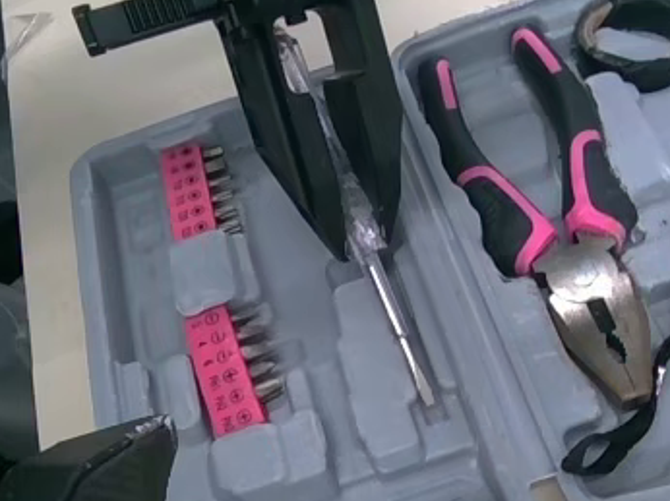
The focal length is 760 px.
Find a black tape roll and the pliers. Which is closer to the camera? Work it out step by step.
Black tape roll: at (655, 14), depth ≈ 28.6 cm
Pliers: at (599, 314), depth ≈ 23.0 cm
Compare the depths: 23.0 < 28.6
Closer: pliers
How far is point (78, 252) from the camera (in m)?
0.28
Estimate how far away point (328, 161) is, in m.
0.22
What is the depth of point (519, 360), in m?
0.23
